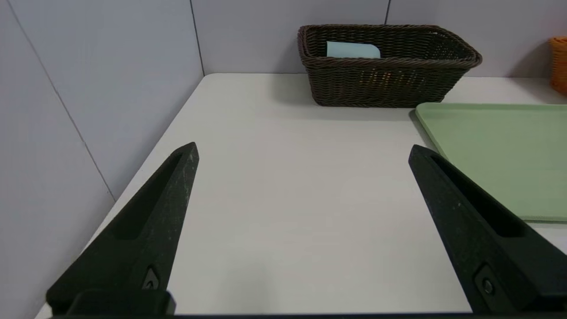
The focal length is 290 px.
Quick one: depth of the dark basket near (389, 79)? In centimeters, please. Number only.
47.9
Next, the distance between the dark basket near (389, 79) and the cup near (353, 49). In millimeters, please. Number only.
118
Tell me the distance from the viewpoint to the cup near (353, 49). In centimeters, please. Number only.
55.4
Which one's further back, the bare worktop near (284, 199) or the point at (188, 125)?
point at (188, 125)
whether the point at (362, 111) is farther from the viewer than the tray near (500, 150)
Yes
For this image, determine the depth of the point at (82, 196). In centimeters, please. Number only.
31.6
